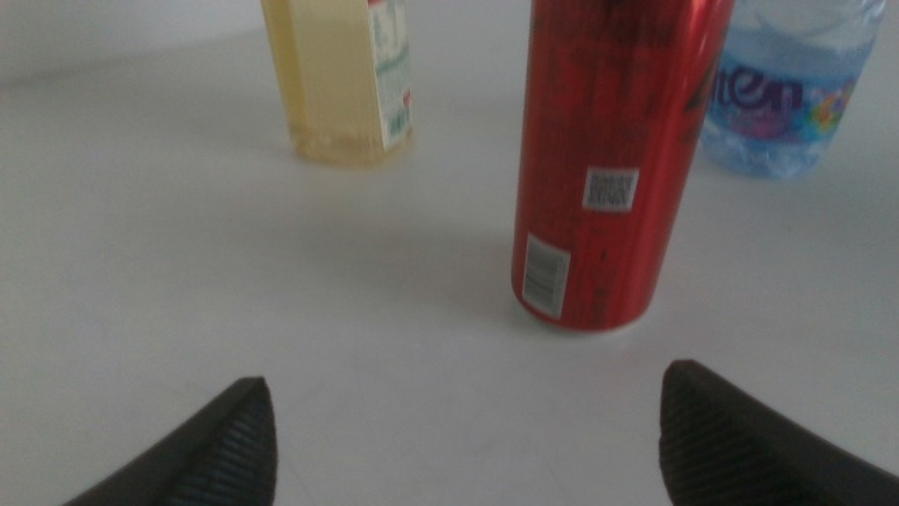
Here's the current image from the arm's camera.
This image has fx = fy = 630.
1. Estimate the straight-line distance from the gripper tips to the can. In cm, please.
About 10.0 cm from the can.
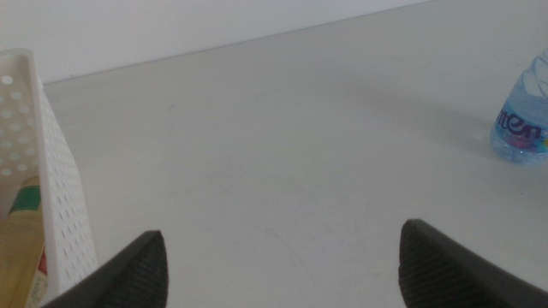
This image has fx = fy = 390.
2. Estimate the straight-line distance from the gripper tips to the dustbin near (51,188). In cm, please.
About 18.3 cm from the dustbin near (51,188).
